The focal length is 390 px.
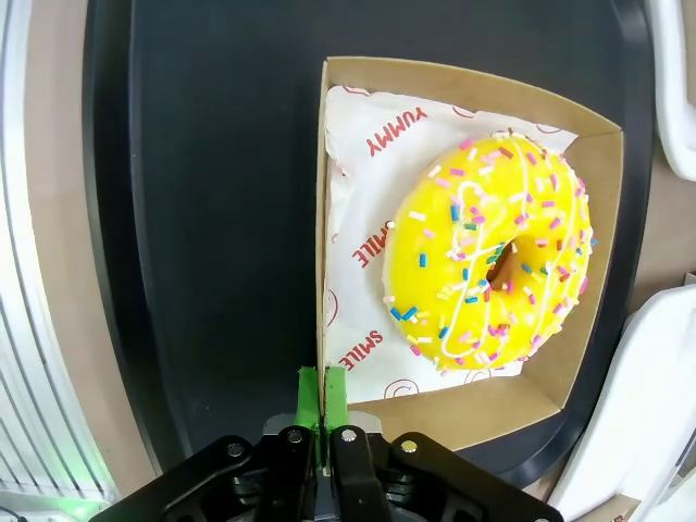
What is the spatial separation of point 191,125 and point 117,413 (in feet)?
0.421

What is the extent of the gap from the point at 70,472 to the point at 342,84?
43.8 cm

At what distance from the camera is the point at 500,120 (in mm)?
137

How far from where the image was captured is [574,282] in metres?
0.136

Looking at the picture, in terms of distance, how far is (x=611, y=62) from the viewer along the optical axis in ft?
0.519

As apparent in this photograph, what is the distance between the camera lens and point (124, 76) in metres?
0.113

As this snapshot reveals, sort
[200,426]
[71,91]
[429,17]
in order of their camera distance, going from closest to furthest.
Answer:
[71,91]
[429,17]
[200,426]

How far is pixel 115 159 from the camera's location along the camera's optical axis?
11.8cm

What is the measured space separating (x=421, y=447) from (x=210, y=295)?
96 millimetres

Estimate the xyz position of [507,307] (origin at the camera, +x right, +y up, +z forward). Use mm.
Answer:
(58, -14, 136)

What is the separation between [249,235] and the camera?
14.3 cm

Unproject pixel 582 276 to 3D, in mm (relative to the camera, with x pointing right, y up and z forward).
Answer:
(93, -3, 138)

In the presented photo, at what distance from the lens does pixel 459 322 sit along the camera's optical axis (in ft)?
0.421

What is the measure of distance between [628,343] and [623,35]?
0.182 meters

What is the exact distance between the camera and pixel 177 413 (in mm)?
157

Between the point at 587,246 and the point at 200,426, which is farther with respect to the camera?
the point at 200,426
